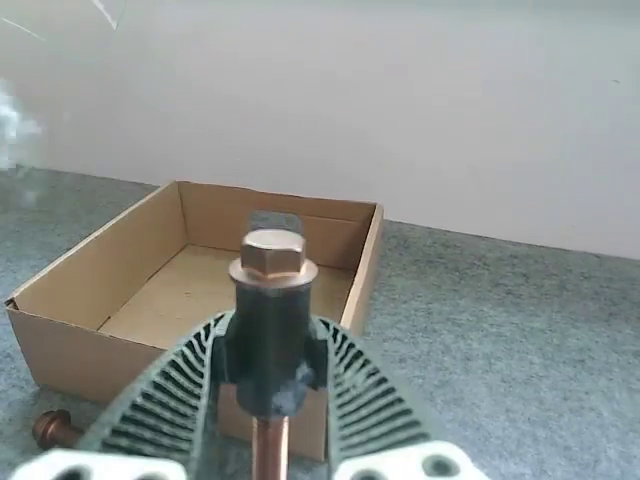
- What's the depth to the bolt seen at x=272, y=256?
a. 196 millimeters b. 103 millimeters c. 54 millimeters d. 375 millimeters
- b. 103 millimeters
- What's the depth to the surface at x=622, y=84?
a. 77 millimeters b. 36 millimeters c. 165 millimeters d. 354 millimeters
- d. 354 millimeters
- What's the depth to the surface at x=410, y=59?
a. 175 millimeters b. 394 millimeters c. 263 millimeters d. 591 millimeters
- b. 394 millimeters
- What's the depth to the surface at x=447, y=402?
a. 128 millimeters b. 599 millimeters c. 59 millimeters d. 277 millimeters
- d. 277 millimeters
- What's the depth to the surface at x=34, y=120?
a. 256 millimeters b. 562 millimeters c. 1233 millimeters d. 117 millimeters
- b. 562 millimeters
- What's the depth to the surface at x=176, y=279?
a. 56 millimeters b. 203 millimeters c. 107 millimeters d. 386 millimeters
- d. 386 millimeters
